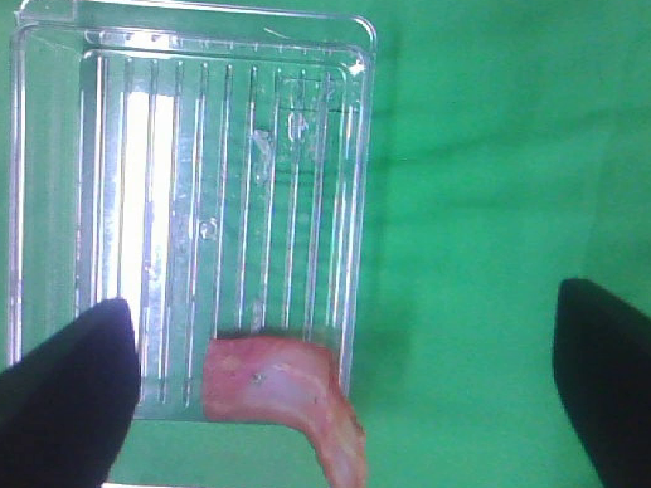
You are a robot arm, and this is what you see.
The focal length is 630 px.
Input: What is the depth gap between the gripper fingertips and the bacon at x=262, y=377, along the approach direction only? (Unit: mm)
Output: Around 140 mm forward.
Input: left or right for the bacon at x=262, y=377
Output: Going by the photo, left.
